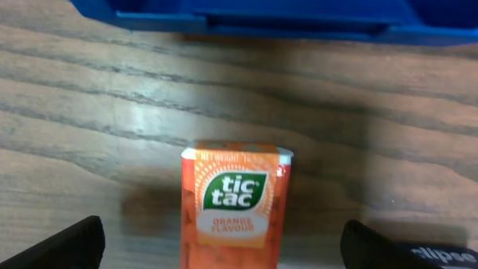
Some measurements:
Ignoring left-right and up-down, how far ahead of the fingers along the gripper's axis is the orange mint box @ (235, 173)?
0.2 inches in the pointing direction.
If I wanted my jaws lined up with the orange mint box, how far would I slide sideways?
For the orange mint box: 0.2 inches right.
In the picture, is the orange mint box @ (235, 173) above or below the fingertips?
The orange mint box @ (235, 173) appears above the fingertips in the picture.
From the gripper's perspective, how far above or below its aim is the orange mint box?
You need 1.0 inches up.
